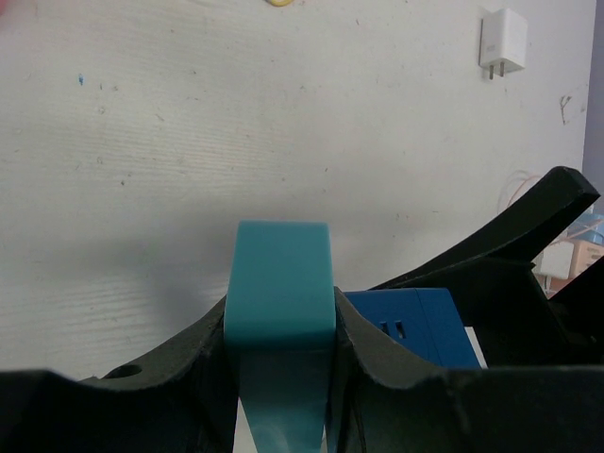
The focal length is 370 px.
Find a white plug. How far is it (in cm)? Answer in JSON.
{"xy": [504, 27], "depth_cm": 41.2}
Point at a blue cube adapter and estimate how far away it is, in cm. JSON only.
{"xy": [279, 310], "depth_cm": 10.1}
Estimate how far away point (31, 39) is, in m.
0.20
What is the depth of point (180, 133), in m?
0.25
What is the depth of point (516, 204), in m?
0.17
